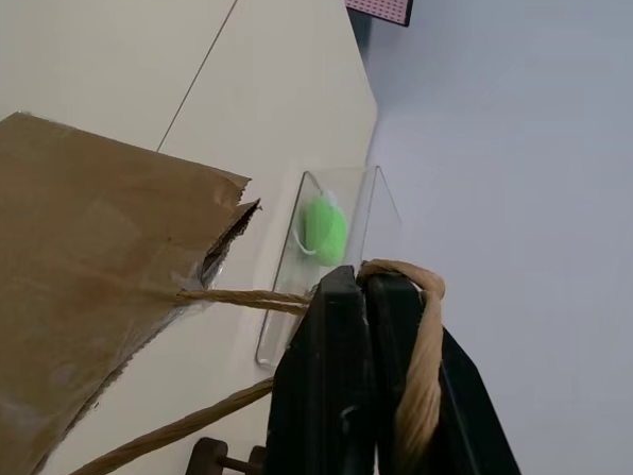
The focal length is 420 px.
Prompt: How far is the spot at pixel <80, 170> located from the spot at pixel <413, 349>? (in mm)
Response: approximately 132 millimeters

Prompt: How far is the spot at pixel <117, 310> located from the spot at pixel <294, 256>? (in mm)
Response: approximately 381 millimeters

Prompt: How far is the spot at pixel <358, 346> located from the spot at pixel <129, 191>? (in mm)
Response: approximately 104 millimeters

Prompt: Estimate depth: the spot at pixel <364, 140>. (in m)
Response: approximately 0.731 meters

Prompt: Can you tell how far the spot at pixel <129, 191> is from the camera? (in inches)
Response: approximately 5.3 inches

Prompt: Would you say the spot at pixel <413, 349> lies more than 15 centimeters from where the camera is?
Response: no

